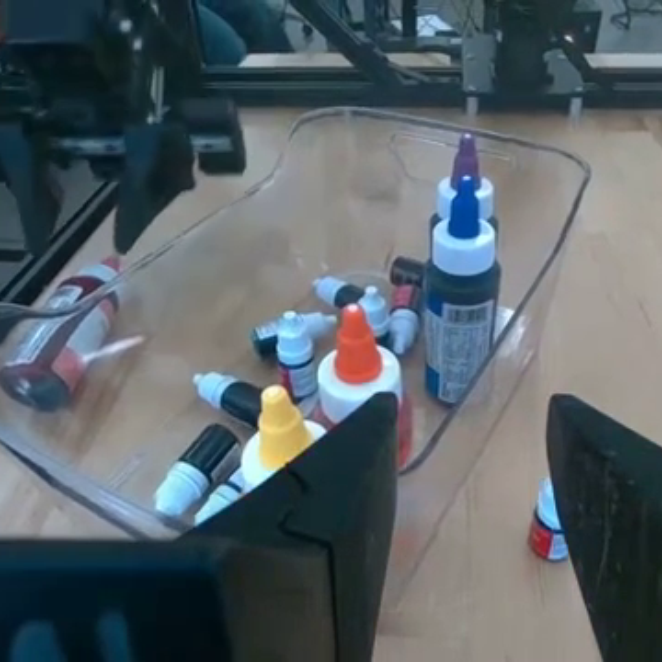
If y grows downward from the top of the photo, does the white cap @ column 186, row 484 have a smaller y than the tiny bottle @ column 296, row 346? No.
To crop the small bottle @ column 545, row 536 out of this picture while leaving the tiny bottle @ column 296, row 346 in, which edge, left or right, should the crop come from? Right.
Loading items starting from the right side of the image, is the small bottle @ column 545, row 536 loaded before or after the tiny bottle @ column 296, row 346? Before.
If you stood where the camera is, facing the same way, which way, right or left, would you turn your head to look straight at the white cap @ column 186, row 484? Left.
